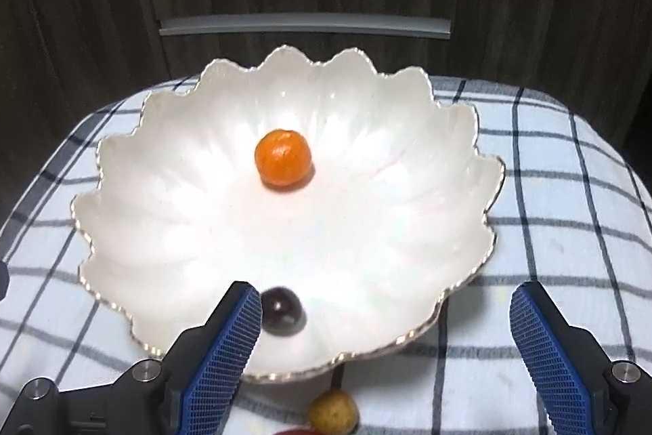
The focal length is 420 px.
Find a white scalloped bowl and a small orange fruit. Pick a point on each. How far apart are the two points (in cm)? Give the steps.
White scalloped bowl: pixel (385, 230), depth ≈ 29.7 cm
Small orange fruit: pixel (284, 156), depth ≈ 30.4 cm
Gap across the image ≈ 9.2 cm
Depth gap = 30.4 - 29.7 = 0.7 cm
Distance = √(gap across the image² + depth gap²) = √(9.2² + 0.7²) = 9.2 cm
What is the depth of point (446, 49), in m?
0.74
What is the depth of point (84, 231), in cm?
21.1
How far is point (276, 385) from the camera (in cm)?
21.4
